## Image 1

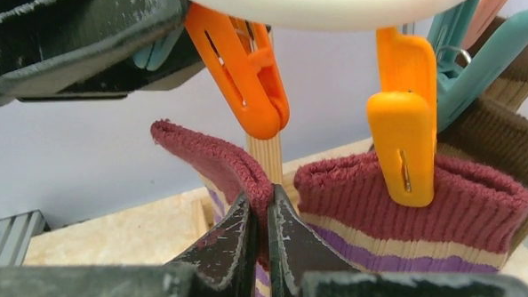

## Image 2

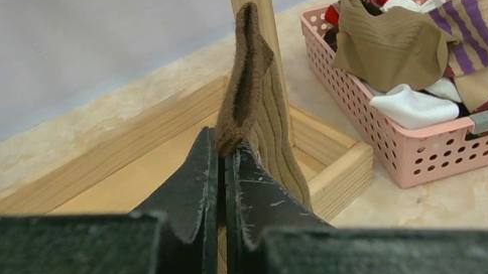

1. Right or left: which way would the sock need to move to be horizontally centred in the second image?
left
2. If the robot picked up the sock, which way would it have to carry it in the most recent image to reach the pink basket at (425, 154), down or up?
down
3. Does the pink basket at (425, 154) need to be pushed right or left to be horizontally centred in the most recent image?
left
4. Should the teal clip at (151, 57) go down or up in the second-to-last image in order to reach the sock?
down
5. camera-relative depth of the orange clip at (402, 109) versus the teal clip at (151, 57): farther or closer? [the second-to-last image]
closer
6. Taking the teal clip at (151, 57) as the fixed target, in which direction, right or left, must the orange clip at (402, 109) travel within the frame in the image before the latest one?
left
